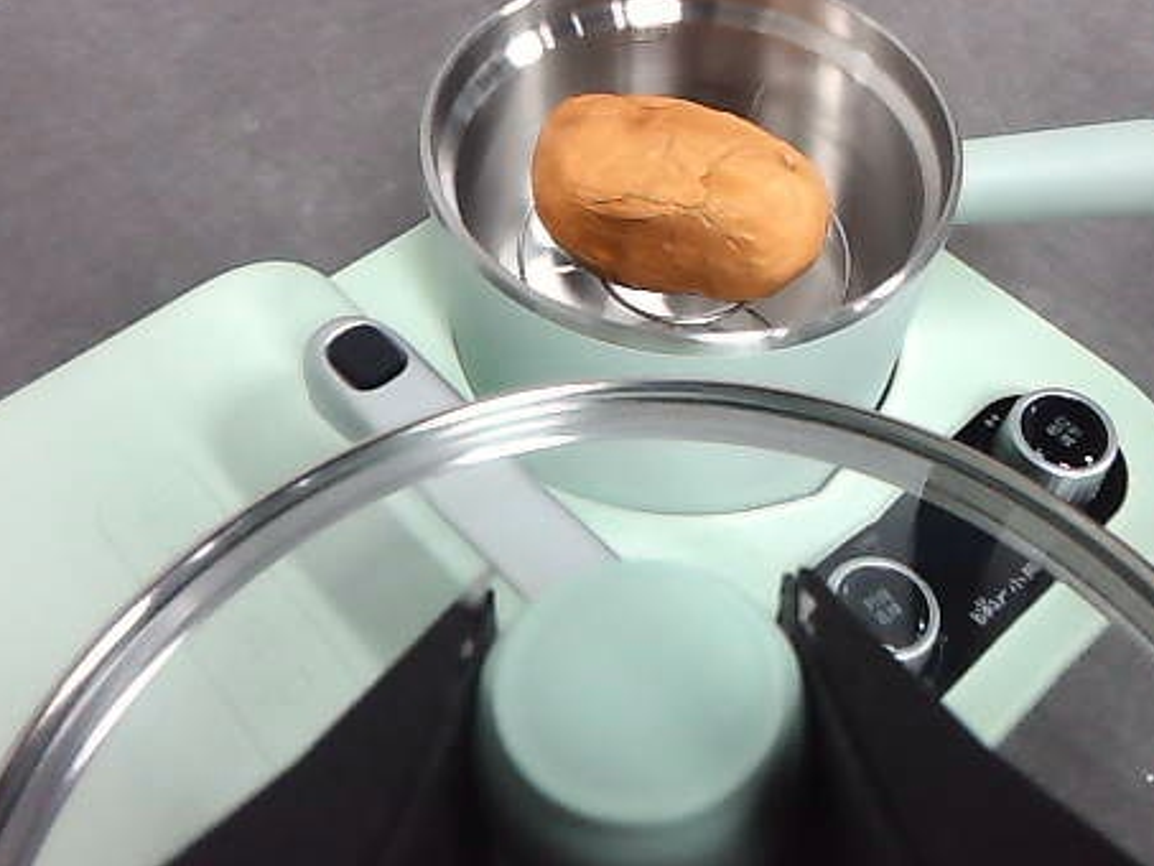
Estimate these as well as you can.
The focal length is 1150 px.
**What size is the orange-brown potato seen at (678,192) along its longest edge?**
My estimate is 8.9 cm.

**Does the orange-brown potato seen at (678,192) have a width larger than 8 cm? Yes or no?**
No.

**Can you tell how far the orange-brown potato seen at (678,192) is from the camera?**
Depth: 32.7 cm.

